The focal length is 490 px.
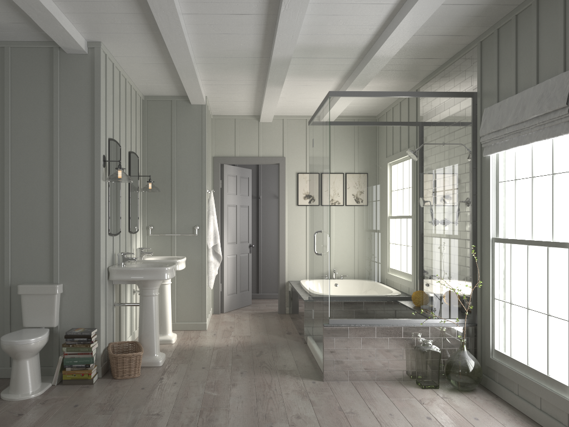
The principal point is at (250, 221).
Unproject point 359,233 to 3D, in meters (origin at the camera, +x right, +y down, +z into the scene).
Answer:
(0.89, 0.10, 4.02)

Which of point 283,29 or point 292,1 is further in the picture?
point 283,29

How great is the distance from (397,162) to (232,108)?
2.99 metres

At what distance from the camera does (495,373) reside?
146 inches

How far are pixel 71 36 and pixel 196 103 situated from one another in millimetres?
2225

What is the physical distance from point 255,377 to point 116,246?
1.76 m

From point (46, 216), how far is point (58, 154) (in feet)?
1.70

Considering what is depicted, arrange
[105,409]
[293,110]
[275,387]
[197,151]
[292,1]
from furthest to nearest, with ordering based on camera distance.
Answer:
[293,110], [197,151], [275,387], [105,409], [292,1]

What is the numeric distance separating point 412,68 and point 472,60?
0.73 m

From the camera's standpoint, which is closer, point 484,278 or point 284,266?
point 484,278

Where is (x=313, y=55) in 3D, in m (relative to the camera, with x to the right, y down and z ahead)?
(0.57, -1.48, 4.39)

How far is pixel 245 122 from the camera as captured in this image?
6886mm

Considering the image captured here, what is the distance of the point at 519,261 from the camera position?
341cm

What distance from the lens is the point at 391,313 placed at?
4.03 meters

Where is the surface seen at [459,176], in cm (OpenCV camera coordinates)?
(172, -37, 404)

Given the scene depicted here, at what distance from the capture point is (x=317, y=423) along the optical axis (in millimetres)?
3157

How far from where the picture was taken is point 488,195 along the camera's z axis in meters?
3.78

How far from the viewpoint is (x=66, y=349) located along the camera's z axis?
3874mm

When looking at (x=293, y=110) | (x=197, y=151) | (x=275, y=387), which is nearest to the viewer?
(x=275, y=387)

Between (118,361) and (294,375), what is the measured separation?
1464 mm

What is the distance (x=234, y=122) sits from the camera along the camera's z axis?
6.88m

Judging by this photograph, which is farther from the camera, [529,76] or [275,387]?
[275,387]

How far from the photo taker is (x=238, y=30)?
3.82 metres
